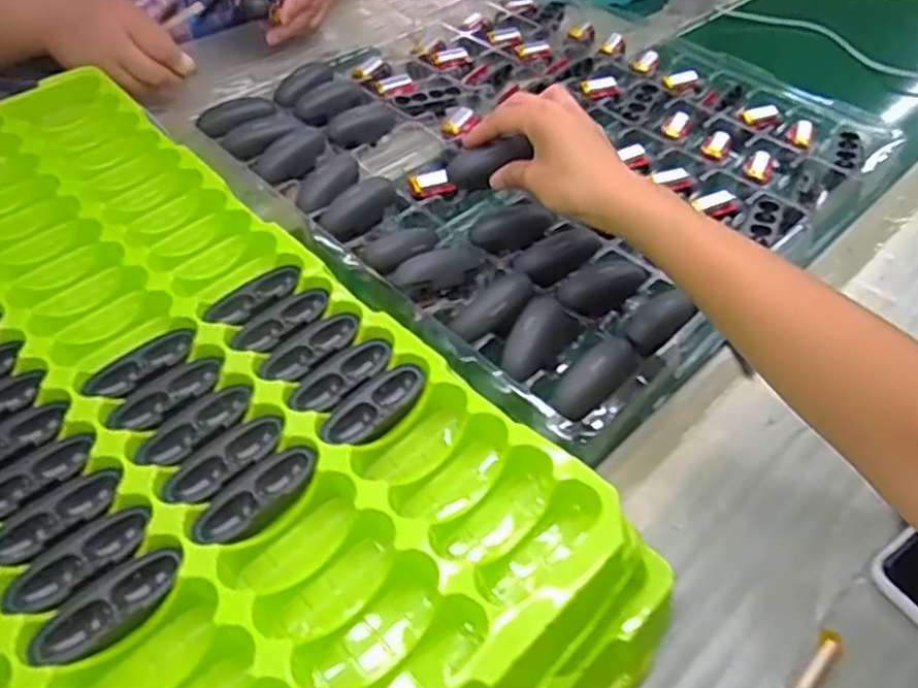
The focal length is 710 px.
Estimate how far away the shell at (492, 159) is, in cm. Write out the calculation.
Opposite edges: (447, 175), (533, 152)
True size ≈ 6.2 cm
Size in pixels = √((533 − 447)² + (175 − 152)²) = 89 px
Distance from the camera = focal length × true size / size in pixels = 710 × 6.2 / 89 = 49.5 cm
